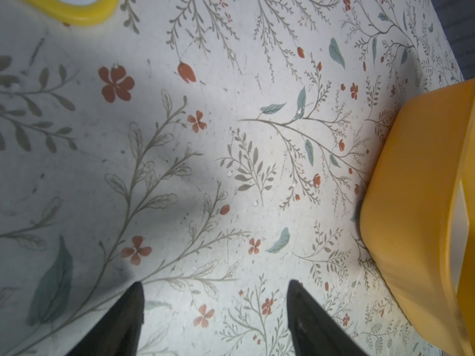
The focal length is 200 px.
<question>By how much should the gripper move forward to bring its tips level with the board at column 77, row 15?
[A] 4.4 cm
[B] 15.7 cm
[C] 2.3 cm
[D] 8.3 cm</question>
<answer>A</answer>
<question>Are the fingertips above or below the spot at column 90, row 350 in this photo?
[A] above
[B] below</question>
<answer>A</answer>
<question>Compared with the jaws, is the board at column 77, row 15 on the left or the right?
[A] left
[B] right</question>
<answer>A</answer>
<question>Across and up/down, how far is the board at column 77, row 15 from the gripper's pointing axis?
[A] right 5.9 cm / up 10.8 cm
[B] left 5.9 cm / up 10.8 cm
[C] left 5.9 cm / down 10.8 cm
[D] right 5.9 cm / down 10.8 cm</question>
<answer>B</answer>
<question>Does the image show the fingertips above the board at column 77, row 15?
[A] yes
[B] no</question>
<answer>B</answer>
